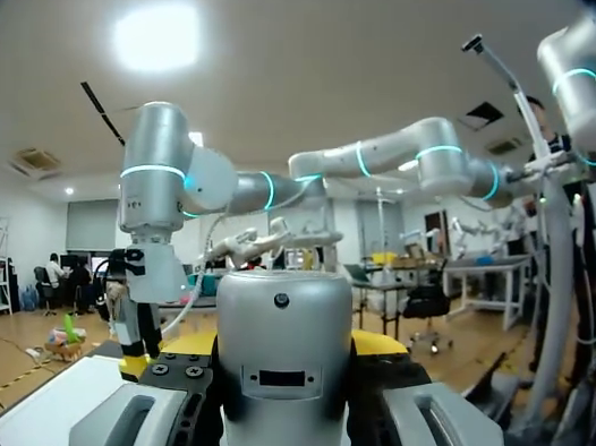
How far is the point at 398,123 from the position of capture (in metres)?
2.824

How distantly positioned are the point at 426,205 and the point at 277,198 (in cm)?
554.5

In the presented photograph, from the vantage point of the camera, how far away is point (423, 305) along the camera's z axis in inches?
78.87

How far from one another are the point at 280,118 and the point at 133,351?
2847mm

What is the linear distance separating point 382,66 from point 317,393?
244.8 cm

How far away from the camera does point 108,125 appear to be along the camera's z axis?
79.87 inches

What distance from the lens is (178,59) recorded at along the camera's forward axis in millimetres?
1419

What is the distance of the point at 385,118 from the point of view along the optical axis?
8.882ft

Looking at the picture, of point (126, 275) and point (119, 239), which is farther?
point (119, 239)

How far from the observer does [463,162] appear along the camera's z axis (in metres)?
0.457

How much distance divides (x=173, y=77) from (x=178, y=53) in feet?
1.287

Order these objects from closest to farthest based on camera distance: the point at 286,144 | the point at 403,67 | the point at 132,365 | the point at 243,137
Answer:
the point at 132,365 → the point at 403,67 → the point at 243,137 → the point at 286,144

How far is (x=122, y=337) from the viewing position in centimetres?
22.4

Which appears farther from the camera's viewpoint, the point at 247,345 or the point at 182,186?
the point at 182,186

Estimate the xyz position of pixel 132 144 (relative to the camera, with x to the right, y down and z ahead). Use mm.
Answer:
(-229, -112, 262)

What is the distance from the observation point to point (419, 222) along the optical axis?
516.4cm

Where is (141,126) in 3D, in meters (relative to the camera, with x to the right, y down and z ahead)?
(-0.218, -0.139, 0.265)
